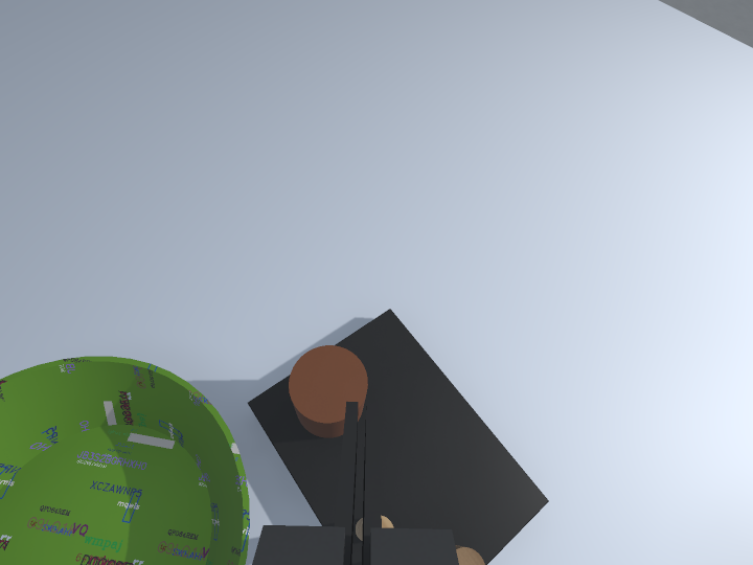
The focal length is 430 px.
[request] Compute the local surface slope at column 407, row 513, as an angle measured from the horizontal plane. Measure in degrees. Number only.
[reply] 0
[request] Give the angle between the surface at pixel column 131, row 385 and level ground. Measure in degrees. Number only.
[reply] 61
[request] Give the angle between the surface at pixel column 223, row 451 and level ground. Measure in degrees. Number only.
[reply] 61
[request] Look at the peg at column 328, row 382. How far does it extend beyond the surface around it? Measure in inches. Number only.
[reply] 1.3
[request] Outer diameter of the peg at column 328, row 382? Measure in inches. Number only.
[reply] 1.2
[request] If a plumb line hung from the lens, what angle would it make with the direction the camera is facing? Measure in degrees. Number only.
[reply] 29
